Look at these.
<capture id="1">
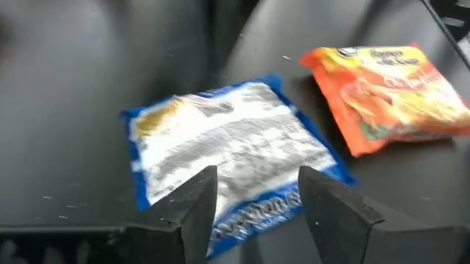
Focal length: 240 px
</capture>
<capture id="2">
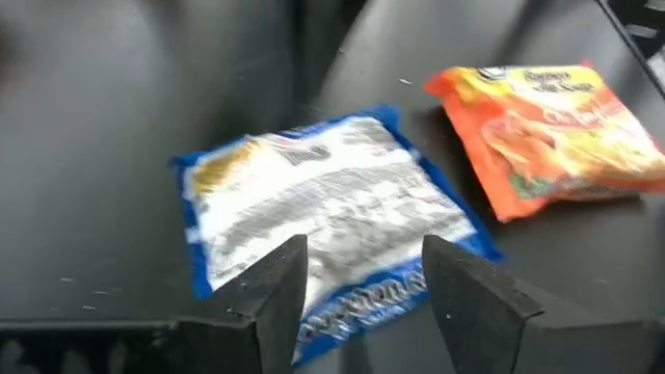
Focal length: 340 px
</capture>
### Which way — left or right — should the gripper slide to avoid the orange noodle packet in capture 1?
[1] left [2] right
1

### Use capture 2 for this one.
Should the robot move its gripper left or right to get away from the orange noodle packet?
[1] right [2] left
2

